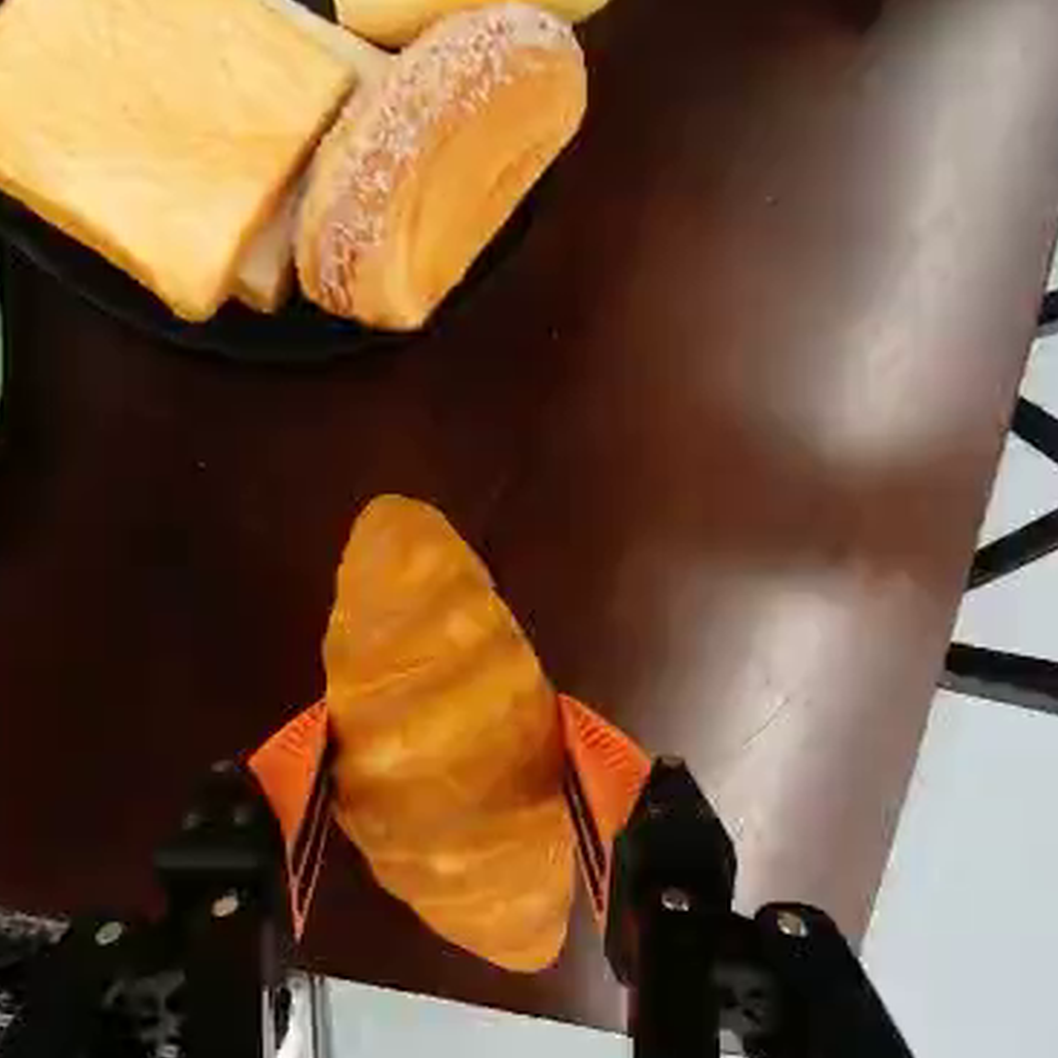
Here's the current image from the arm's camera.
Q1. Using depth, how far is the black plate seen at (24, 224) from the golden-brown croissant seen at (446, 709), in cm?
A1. Around 23.9 centimeters, point to point.

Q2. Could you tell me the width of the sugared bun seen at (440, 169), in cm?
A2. 6.7 centimeters wide.

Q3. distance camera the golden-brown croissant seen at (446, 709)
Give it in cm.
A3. Somewhere near 16.6 centimeters.

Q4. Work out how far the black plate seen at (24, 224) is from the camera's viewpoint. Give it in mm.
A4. I'd estimate 249 millimeters.

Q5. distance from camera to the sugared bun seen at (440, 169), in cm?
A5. About 23.5 centimeters.

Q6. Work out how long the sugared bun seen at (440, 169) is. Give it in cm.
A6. close to 12.8 centimeters

